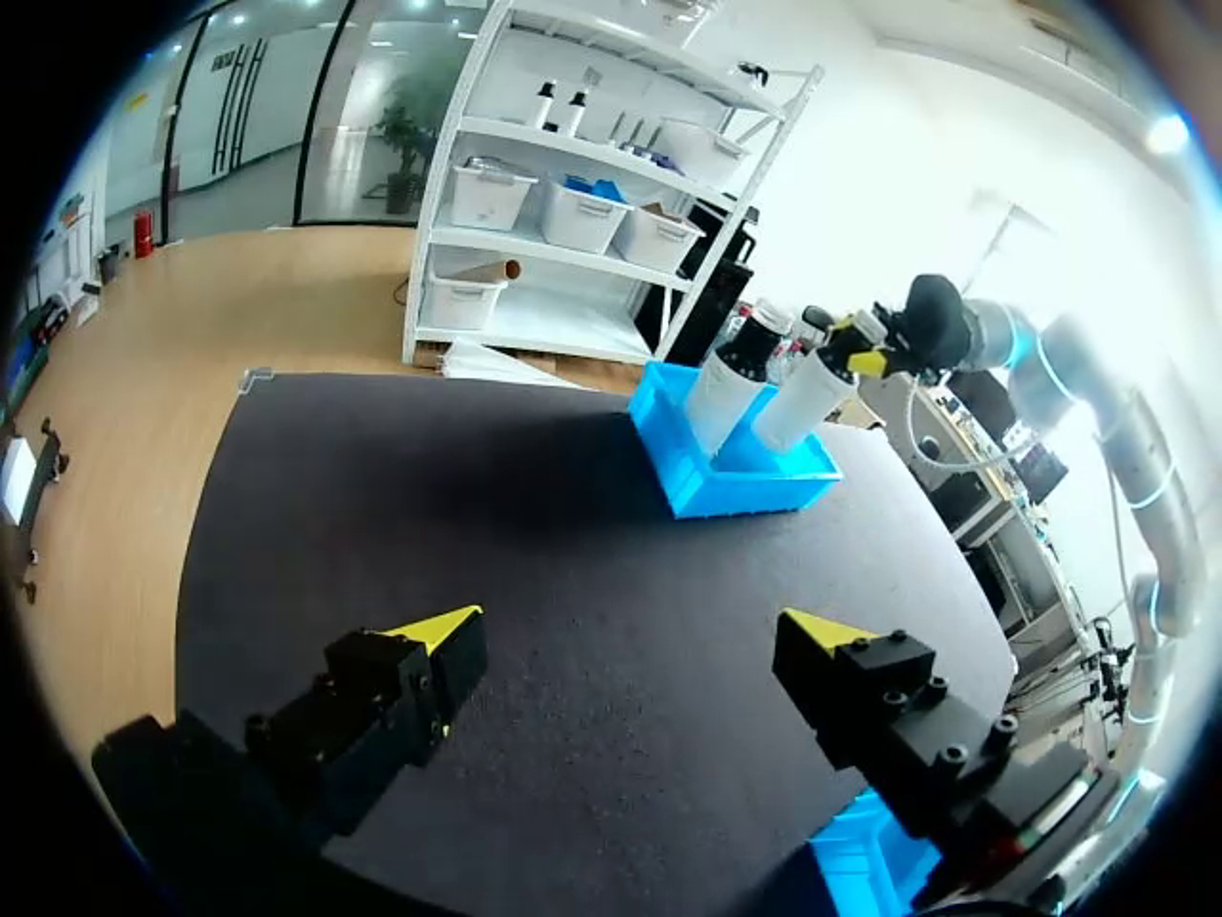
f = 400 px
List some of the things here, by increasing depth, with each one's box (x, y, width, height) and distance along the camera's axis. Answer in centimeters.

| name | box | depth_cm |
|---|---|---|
| white bottle | [684, 300, 106, 157] | 37.2 |
| blue plastic bin | [630, 363, 212, 155] | 37.6 |
| white bottle | [752, 309, 134, 146] | 40.0 |
| white metal shelf | [460, 117, 275, 93] | 105.1 |
| white storage bin | [451, 164, 87, 67] | 106.2 |
| white storage bin | [655, 118, 93, 71] | 113.8 |
| white storage bin | [542, 181, 90, 73] | 118.7 |
| white metal shelf | [430, 224, 261, 68] | 118.8 |
| cardboard tube | [449, 260, 72, 23] | 129.8 |
| white storage bin | [420, 271, 88, 60] | 130.3 |
| white storage bin | [615, 208, 90, 65] | 132.7 |
| white metal shelf | [416, 285, 235, 80] | 161.0 |

